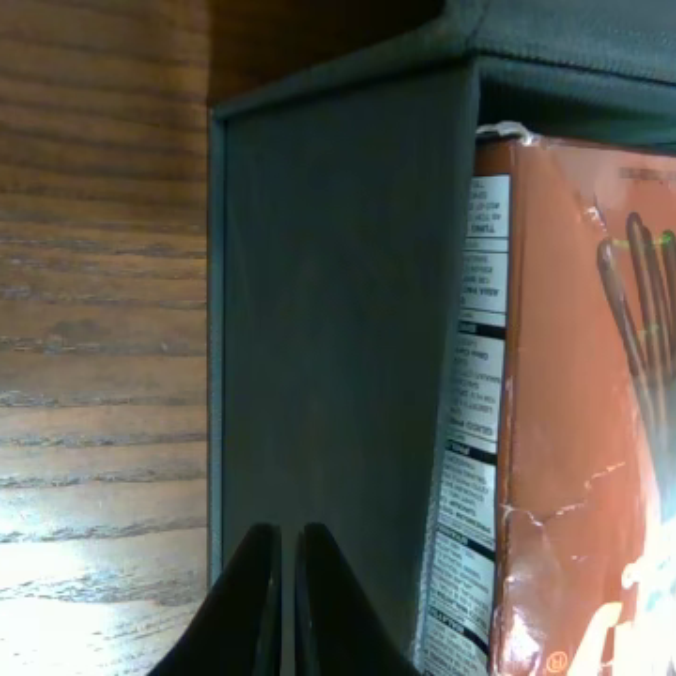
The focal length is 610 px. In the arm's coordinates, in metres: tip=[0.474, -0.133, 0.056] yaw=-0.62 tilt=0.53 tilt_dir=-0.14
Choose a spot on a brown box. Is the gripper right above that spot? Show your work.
Brown box: at (603, 376)
Spot straight below the gripper: (160, 422)
Gap right in the picture ≈ 0.037 m
Gap up in the picture ≈ 0.031 m
Picture right, in the arm's axes = (cos(yaw), sin(yaw)) = (cos(-0.62), sin(-0.62)) = (0.814, -0.581)
Picture up, in the arm's axes = (-sin(yaw), cos(yaw)) = (0.581, 0.814)
Move = gap right · picture right + gap up · picture up = 0.037 · (0.814, -0.581) + 0.031 · (0.581, 0.814) = (0.048, 0.004) m
Target = tip + move = (0.474, -0.133) + (0.048, 0.004) = (0.522, -0.129) m
Distance to move = √(0.048² + 0.004²) = 0.048 m
Lined up (within 0.02 m)? 0.048 ≥ 0.02, so no
